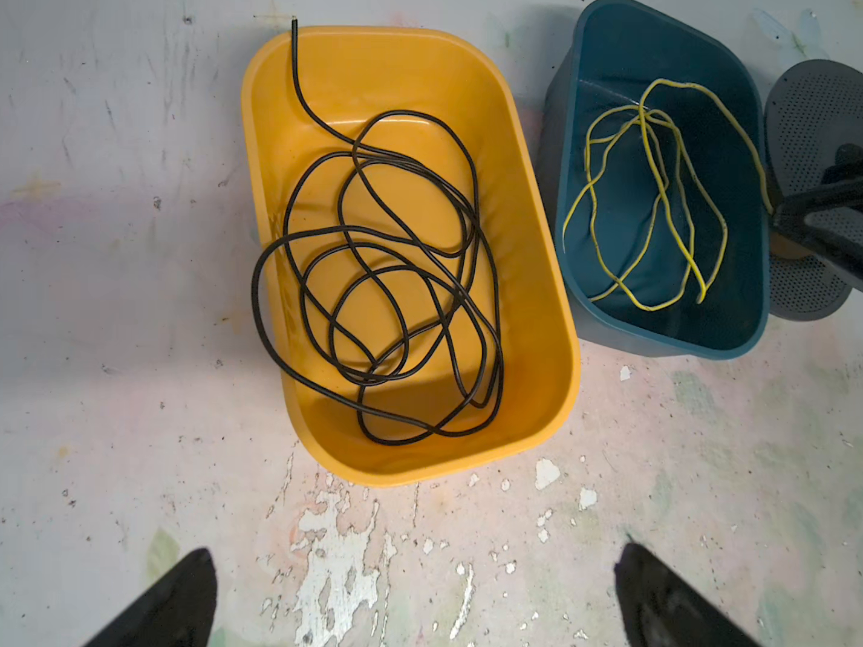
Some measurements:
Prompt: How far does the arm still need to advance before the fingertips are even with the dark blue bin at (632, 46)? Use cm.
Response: approx. 33.1 cm

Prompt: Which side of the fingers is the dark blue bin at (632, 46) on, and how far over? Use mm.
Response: 185 mm to the right

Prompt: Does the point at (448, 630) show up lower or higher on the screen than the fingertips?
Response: lower

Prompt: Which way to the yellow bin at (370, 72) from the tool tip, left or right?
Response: left

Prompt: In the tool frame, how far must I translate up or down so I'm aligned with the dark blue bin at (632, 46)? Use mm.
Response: 131 mm up

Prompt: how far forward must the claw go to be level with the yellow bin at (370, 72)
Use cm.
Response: approx. 25.0 cm

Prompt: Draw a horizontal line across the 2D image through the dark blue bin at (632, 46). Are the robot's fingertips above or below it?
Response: below

